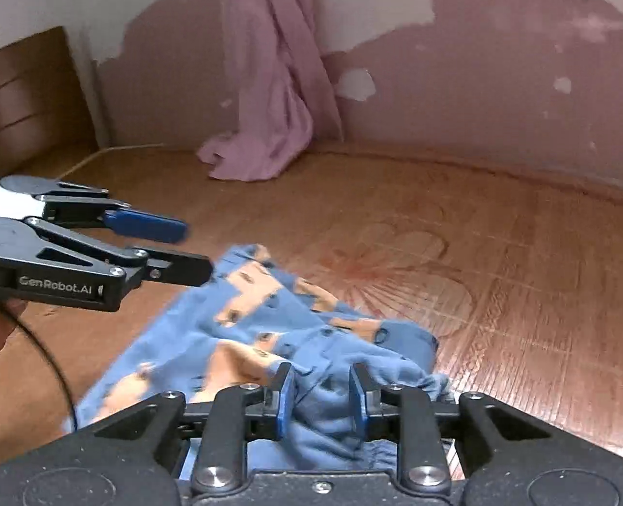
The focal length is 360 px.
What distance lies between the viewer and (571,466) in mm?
46

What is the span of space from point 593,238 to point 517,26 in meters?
0.31

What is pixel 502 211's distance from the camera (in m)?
0.35

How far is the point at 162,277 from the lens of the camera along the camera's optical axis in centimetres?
18.9

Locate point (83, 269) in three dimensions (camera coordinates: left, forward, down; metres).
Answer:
(0.098, 0.134, 0.005)

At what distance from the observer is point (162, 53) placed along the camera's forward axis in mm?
819

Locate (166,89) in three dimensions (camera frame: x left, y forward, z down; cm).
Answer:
(39.9, 87.9, -45.9)

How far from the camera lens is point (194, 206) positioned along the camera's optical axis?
50.7cm

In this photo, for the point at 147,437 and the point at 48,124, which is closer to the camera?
the point at 147,437

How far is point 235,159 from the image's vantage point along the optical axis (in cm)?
60.4

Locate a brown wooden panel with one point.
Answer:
(27,92)

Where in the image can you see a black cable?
(51, 363)

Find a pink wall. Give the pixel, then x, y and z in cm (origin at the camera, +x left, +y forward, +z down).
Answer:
(510, 73), at (-27.9, 41.7, -26.5)

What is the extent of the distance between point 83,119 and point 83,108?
48mm

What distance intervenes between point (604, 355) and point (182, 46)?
0.98m

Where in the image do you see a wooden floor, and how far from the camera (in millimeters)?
(534,291), 250 millimeters

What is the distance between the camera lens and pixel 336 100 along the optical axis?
2.026ft

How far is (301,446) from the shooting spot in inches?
5.79

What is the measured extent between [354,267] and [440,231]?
98 mm

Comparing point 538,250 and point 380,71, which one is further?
point 380,71

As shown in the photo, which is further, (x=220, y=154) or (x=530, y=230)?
(x=220, y=154)
